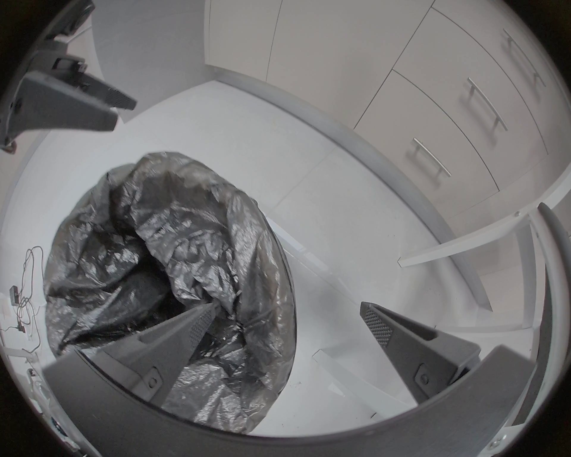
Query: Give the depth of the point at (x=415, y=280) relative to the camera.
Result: Looking through the camera, the point at (x=415, y=280) is about 41.2 centimetres away.
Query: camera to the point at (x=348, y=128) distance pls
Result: In camera coordinates, the point at (x=348, y=128) has a depth of 46.5 centimetres.
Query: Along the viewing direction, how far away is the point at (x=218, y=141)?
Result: The point at (x=218, y=141) appears at a camera distance of 43.2 centimetres.
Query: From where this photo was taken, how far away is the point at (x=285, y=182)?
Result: The point at (x=285, y=182) appears at a camera distance of 42.7 centimetres.
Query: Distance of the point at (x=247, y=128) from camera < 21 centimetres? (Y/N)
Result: N
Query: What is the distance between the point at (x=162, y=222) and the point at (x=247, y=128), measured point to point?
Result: As the crow flies, the point at (x=162, y=222) to the point at (x=247, y=128) is 50.5 centimetres.
